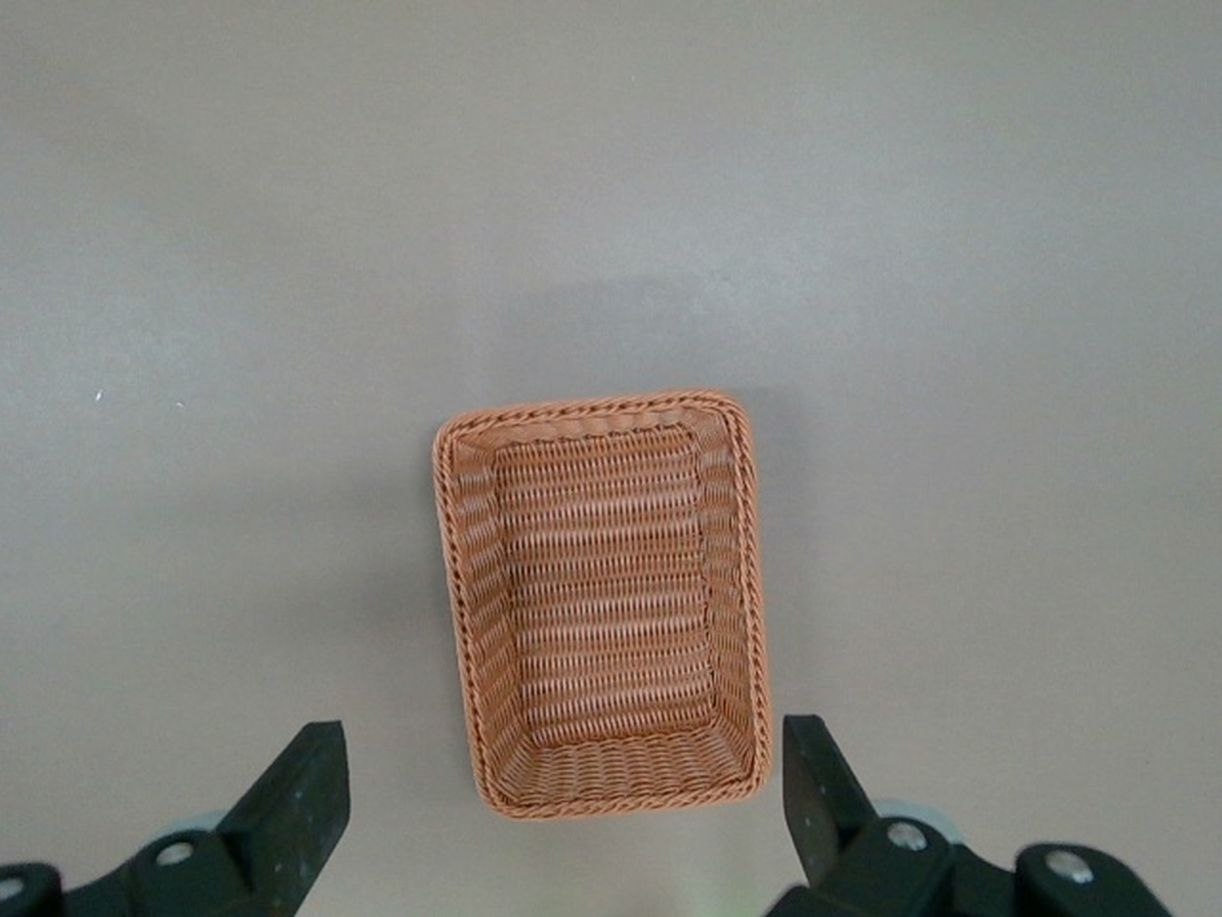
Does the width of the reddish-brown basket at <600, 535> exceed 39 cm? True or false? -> False
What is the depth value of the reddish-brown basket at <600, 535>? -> 63 cm
